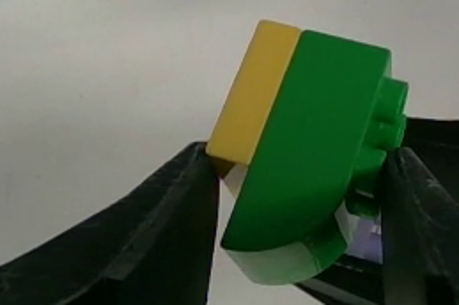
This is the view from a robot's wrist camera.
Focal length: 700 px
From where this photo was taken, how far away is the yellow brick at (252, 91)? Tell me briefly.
Around 13.7 cm.
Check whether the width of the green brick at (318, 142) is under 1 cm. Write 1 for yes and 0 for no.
0
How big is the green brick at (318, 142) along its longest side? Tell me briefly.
Approximately 5.1 cm.
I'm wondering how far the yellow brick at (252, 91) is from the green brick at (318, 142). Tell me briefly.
roughly 1.7 cm
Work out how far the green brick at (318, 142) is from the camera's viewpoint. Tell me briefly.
I'd estimate 13.1 cm.
